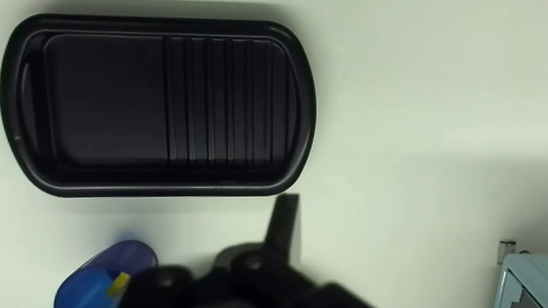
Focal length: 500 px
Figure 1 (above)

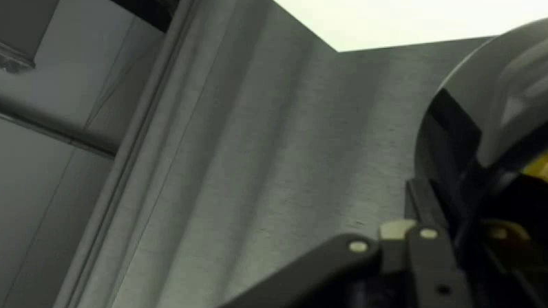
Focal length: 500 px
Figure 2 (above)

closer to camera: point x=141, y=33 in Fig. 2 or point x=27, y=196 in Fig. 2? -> point x=27, y=196 in Fig. 2
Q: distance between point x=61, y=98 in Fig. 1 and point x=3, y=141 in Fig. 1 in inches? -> 2.6 in
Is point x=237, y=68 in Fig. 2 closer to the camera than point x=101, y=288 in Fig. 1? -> no
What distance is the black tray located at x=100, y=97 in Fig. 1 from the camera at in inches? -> 18.6 in
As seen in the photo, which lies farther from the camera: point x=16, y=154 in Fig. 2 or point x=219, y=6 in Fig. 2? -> point x=16, y=154 in Fig. 2
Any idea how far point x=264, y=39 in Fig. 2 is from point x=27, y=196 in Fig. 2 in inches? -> 83.7 in
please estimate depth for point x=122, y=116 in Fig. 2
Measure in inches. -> 154.9 in
